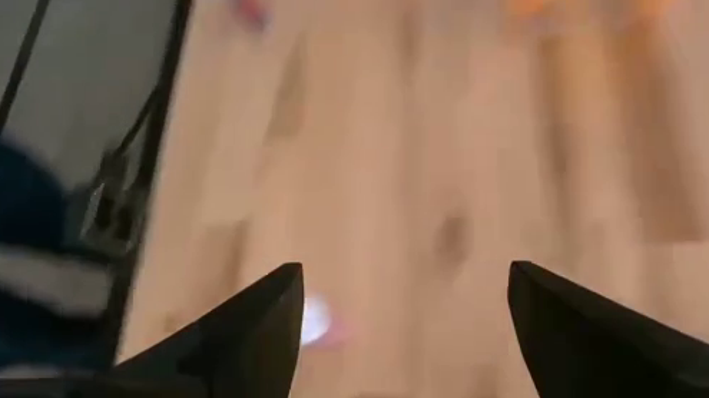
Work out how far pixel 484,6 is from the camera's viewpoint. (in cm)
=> Approximately 37.7 centimeters
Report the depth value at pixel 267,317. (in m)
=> Approximately 0.078 meters
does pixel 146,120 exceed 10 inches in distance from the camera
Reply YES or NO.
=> YES
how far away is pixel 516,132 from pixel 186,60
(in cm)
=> Approximately 31.6 centimeters
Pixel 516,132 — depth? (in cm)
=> Approximately 32.9 centimeters
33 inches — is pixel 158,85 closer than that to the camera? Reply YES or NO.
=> YES
